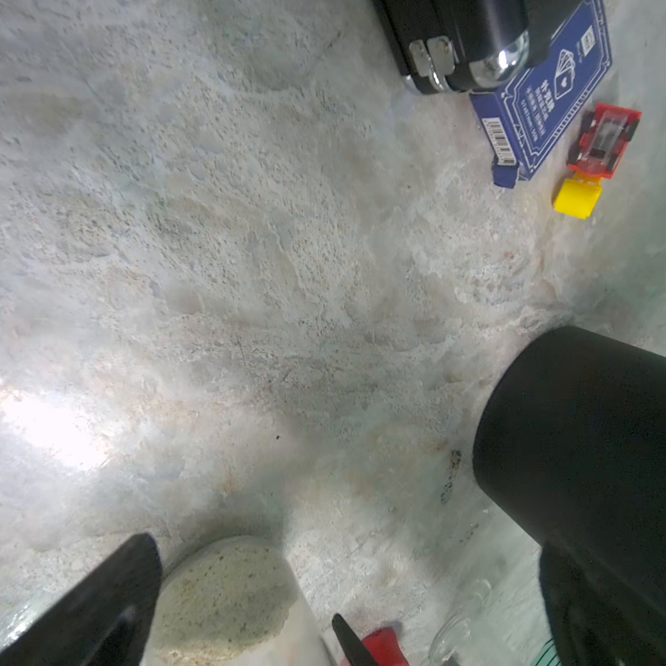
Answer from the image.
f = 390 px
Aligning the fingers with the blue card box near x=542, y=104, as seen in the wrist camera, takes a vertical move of 9.5 centimetres up.
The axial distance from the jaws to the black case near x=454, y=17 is 11.7 centimetres.
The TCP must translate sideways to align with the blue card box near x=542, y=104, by 11.0 centimetres right.
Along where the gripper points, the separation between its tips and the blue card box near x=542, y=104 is 18.7 centimetres.
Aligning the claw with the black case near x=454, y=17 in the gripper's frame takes 4.0 centimetres right and 12.0 centimetres up.
